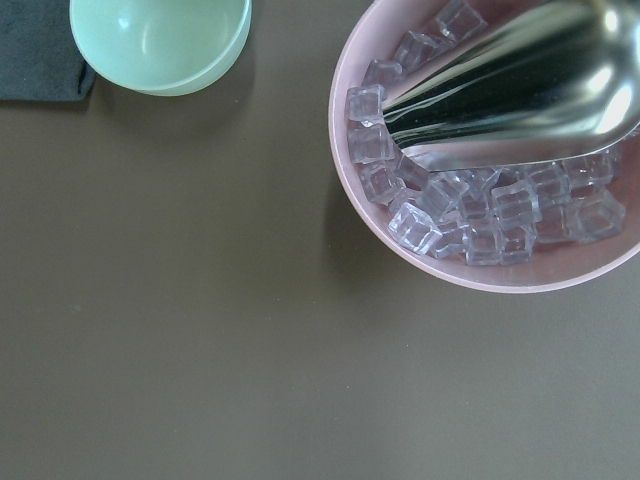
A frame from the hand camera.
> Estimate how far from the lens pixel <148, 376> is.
About 36.5 cm
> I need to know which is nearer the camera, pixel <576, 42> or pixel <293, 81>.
Pixel <576, 42>
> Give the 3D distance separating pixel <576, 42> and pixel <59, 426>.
About 44.6 cm
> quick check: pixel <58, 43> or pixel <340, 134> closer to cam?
Pixel <340, 134>
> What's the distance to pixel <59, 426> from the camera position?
About 37.0 cm
